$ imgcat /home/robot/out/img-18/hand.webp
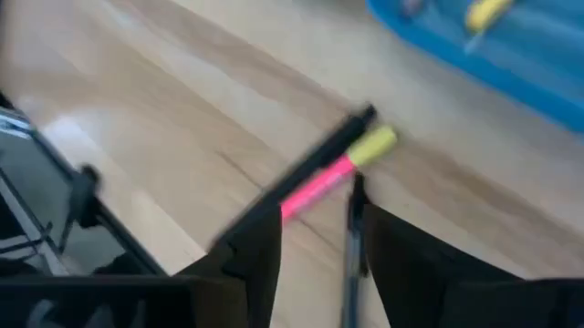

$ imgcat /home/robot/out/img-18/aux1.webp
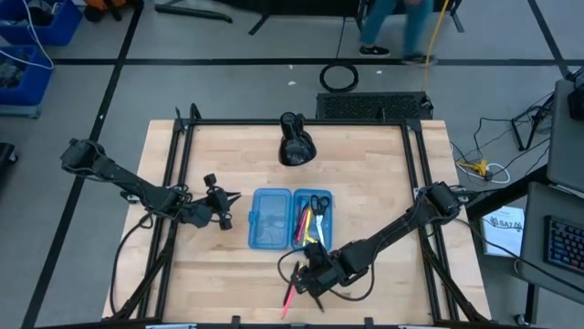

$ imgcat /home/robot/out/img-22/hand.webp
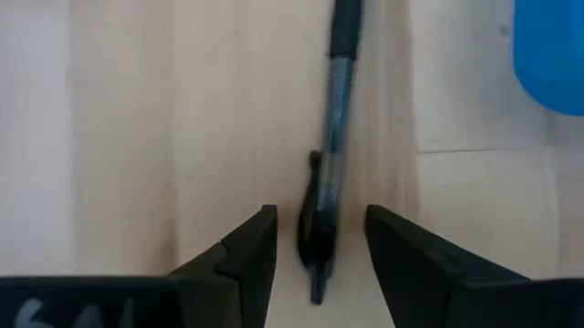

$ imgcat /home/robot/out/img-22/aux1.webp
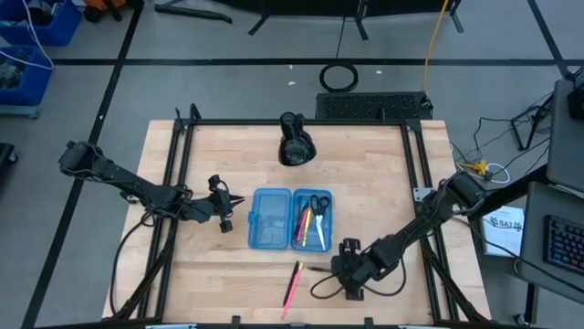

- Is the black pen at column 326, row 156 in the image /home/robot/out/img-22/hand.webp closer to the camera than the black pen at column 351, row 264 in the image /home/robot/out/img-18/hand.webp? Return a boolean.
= true
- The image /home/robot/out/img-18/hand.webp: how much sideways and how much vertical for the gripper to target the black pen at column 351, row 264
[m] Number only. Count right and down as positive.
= +0.021, +0.051
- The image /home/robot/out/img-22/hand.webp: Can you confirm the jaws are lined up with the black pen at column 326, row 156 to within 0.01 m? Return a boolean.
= false
